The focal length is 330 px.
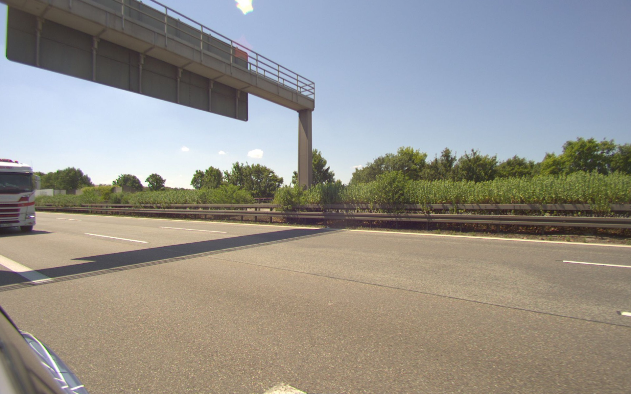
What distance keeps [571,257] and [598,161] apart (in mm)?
26530

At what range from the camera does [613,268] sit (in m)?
6.46

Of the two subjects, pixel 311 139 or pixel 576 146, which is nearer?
pixel 311 139

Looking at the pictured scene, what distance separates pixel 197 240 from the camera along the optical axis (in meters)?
12.3

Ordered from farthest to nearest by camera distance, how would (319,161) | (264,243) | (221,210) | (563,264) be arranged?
(319,161) → (221,210) → (264,243) → (563,264)

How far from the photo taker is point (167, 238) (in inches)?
525

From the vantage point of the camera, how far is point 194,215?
77.9 ft

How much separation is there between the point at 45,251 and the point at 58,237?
4.83 m

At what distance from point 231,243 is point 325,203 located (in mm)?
6896

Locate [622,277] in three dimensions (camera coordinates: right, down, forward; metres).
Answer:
(5.46, 1.40, 5.74)

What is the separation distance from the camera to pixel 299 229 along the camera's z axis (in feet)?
52.9

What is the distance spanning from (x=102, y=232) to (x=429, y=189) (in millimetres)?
15941

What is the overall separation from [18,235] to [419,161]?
34.7 metres

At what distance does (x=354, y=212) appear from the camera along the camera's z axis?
17.0m

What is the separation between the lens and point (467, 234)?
1221cm

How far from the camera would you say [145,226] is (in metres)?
19.9

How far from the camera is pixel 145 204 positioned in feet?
95.8

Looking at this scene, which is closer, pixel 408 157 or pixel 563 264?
pixel 563 264

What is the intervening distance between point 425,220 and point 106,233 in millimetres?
14727

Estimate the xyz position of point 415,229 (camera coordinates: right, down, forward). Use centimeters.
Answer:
(451, 141, 1415)

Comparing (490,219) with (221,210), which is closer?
(490,219)

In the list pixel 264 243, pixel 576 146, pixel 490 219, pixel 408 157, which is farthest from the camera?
pixel 408 157

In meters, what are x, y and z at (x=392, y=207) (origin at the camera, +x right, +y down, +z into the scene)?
(3.66, 0.51, 14.66)
